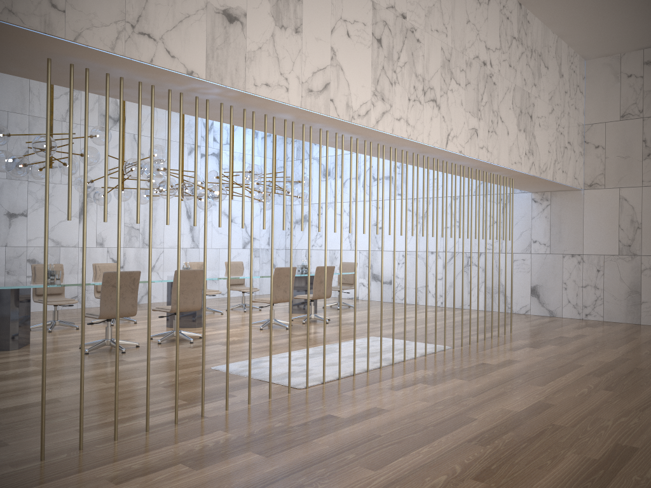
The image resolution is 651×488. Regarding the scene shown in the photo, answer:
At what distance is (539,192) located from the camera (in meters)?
11.4

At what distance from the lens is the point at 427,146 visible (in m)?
6.50

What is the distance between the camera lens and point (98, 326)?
898cm

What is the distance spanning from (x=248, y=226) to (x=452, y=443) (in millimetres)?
11663

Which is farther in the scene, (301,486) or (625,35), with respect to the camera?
(625,35)

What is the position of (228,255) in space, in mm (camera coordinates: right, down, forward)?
(-778, 89, 4527)

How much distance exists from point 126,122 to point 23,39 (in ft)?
31.1

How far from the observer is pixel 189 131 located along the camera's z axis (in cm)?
1352

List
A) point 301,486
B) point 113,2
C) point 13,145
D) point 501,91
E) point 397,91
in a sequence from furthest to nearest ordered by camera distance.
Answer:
point 13,145 > point 501,91 > point 397,91 > point 113,2 > point 301,486

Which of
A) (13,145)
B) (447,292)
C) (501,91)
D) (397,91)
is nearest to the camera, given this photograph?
(397,91)

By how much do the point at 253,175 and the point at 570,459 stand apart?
3118 millimetres

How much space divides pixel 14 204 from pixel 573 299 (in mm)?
10795

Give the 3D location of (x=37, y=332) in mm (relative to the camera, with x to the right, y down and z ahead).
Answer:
(-4248, 1310, 8326)

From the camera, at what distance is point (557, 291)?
36.6 feet

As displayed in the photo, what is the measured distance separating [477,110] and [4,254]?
28.5 feet

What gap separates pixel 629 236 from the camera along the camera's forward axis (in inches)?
407

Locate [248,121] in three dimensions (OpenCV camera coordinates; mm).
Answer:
(-721, -1158, 5307)

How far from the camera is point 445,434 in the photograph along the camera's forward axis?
400 centimetres

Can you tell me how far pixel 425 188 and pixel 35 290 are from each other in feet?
27.4

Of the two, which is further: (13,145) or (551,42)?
(13,145)

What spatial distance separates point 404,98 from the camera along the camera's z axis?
5992mm

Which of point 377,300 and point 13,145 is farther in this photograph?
point 377,300

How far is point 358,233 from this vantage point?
47.1 ft
